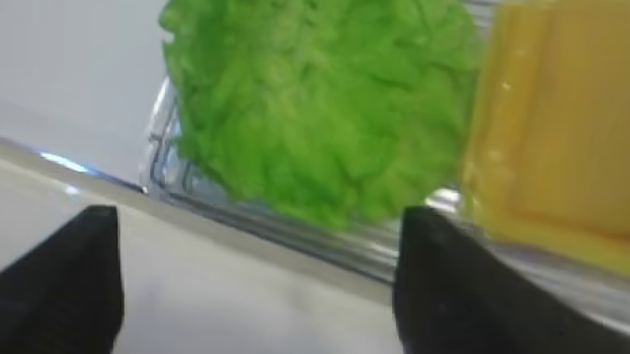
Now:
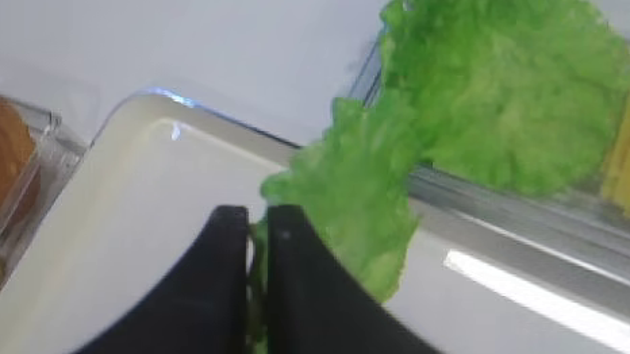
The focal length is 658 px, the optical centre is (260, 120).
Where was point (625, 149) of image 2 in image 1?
[477, 148]
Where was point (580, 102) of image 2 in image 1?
[424, 91]
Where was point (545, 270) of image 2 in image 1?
hidden
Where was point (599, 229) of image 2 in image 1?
hidden
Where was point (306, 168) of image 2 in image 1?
moved
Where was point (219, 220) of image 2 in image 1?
on the gripper
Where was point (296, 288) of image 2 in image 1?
on the gripper
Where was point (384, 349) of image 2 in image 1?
on the gripper
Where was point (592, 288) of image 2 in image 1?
hidden
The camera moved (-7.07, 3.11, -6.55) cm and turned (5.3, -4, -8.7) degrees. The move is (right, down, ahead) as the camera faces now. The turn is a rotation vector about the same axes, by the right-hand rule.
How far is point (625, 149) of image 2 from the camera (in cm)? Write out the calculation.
In image 1: (477, 148)
Lens distortion: small
Without the rotation = (477, 148) rotated by (-5.3, 4, 8.7) degrees = (520, 248)
Disparity in x = 520 - 625 = -105 px
Pixels from centre = 520 - 260 = 260 px
Depth = (focal length · move right - pixels from centre · move ahead) / disparity = (658 · (-7.07) - 260 · (-6.55)) / (-105) = (-4652.06 - (-1703)) / (-105) = -2949.06 / (-105) = 28.1 cm
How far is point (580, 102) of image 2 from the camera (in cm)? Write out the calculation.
In image 1: (424, 91)
Lens distortion: small
Without the rotation = (424, 91) rotated by (-5.3, 4, 8.7) degrees = (472, 181)
Disparity in x = 472 - 580 = -108 px
Pixels from centre = 472 - 260 = 212 px
Depth = (focal length · move right - pixels from centre · move ahead) / disparity = (658 · (-7.07) - 212 · (-6.55)) / (-108) = (-4652.06 - (-1388.6)) / (-108) = -3263.46 / (-108) = 30.2 cm
